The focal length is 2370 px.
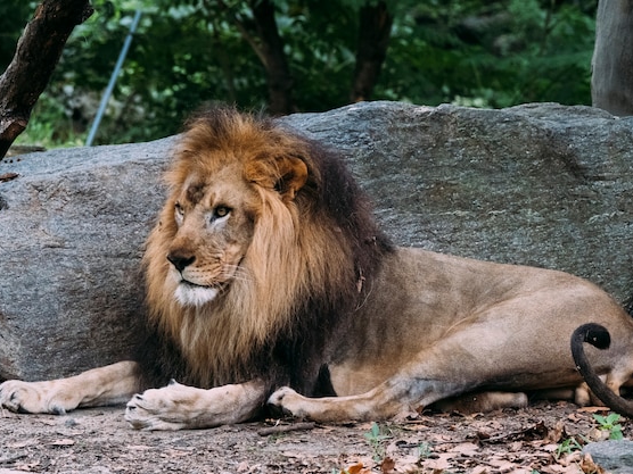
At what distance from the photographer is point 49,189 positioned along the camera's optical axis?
38.1 feet

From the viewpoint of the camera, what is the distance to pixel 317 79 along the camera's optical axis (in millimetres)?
20532

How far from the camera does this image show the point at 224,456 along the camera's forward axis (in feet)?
27.7

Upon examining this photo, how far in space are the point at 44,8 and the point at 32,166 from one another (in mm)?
5154

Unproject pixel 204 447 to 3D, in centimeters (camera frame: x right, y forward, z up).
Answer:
(-41, 871, -77)

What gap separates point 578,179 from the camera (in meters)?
13.2

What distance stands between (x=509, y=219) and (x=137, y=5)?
953 cm

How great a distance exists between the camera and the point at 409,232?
12685 millimetres

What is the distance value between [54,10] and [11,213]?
4133 millimetres

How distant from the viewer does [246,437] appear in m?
9.10

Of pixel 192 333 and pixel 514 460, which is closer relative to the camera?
pixel 514 460

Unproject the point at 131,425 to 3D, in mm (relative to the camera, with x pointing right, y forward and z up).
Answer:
(-728, 9332, -743)

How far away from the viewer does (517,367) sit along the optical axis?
1003 centimetres

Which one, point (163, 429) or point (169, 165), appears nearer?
point (163, 429)

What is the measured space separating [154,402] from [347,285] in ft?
4.34

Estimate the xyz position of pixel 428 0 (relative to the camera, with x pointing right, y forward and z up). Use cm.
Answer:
(93, 1971, 197)

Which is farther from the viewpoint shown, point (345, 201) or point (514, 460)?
point (345, 201)

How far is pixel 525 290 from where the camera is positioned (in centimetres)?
1067

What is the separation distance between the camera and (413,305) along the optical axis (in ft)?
35.2

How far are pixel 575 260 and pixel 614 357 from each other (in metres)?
2.85

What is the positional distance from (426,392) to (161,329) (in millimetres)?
1192
